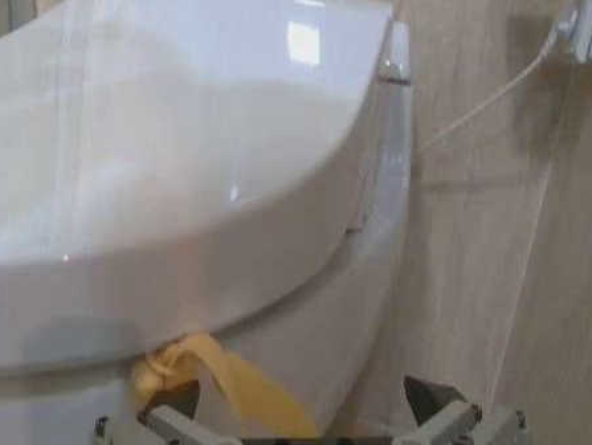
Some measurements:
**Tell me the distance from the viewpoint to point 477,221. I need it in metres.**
The depth is 0.674 m.

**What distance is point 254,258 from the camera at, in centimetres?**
It's 22.5 cm away.

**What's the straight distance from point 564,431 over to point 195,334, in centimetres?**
Just about 47.7 cm.

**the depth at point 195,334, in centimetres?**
It's roughly 20.2 cm from the lens.

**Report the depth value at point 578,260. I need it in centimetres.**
It's about 54.6 cm away.

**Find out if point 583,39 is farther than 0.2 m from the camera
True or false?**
True

